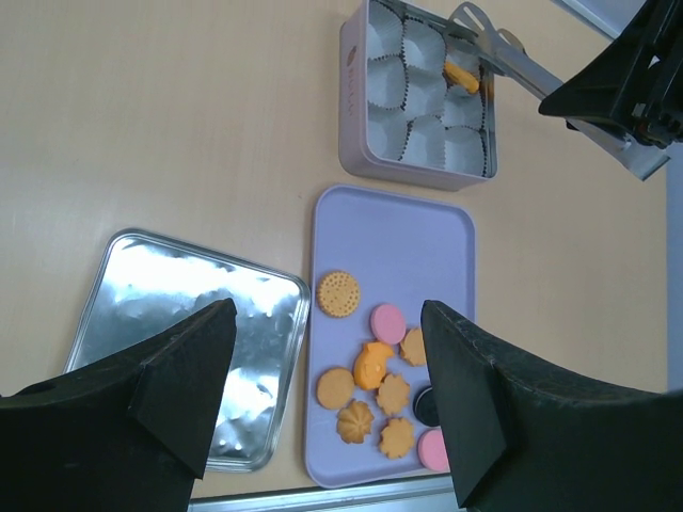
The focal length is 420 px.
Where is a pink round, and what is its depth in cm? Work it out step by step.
Location: (387, 322)
Edge pixels: (388, 304), (388, 344)
Size in pixels = 344 - 304 = 40 px
Physical size: about 4.2 cm
Distance from the camera = focal length * physical size / size in pixels = 420 * 4.2 / 40 = 44.1 cm
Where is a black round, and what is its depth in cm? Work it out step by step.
Location: (423, 404)
Edge pixels: (420, 390), (428, 425)
Size in pixels = sqrt((428 - 420)^2 + (425 - 390)^2) = 36 px
Physical size: about 4.0 cm
Distance from the camera = focal length * physical size / size in pixels = 420 * 4.0 / 36 = 46.7 cm
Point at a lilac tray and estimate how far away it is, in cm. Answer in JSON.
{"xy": [407, 248], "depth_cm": 48.0}
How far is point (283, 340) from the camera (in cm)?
40.4
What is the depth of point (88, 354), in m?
0.33
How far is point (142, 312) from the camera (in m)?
0.35
